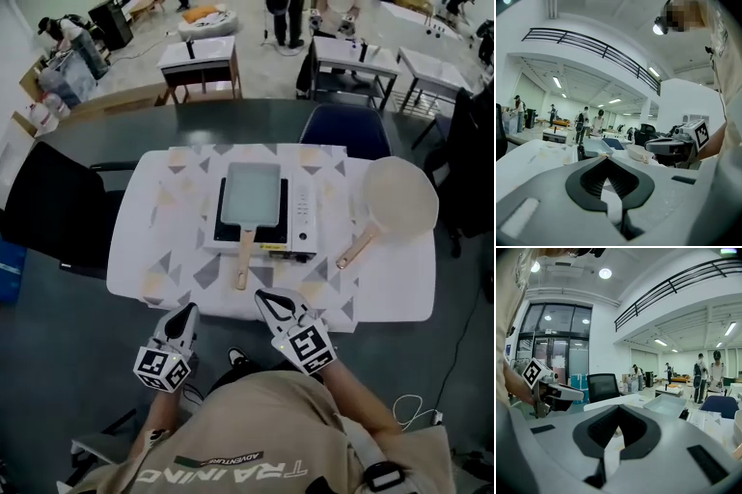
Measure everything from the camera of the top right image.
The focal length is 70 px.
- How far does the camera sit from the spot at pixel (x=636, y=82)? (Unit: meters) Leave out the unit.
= 2.37
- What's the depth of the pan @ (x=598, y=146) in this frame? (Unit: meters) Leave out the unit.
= 0.48
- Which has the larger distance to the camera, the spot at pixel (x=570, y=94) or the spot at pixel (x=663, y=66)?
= spot at pixel (x=570, y=94)
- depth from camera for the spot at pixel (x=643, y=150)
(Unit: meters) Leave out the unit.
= 0.83
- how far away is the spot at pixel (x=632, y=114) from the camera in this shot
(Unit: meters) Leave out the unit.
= 5.22
